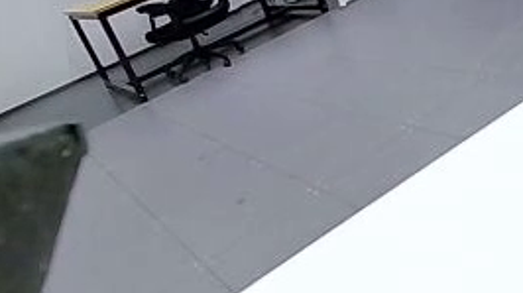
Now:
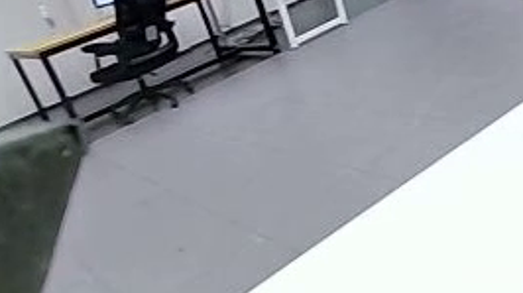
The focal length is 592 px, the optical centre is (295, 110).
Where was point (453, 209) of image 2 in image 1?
out of view
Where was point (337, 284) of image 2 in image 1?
[425, 221]
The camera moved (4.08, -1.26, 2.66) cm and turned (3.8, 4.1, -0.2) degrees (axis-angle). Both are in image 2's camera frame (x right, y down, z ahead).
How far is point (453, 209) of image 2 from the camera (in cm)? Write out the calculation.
Match in image 1: out of view, so can't triangulate
Estimated depth ≈ 54.0 cm
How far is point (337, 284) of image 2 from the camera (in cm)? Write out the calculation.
Match in image 1: (425, 221)
Lens distortion: small
Corrected for the turn = (425, 221) rotated by (-3.8, -4.1, 0.2) degrees = (382, 261)
Parallax in x = 382 - 337 = 45 px
Pixels from centre = 382 - 295 = 87 px
Depth = (focal length · move right - pixels from centre · move ahead) / parallax = (592 · 4.08 - 87 · 2.66) / 45 = (2415.36 - 231.42) / 45 = 2183.94 / 45 = 48.5 cm
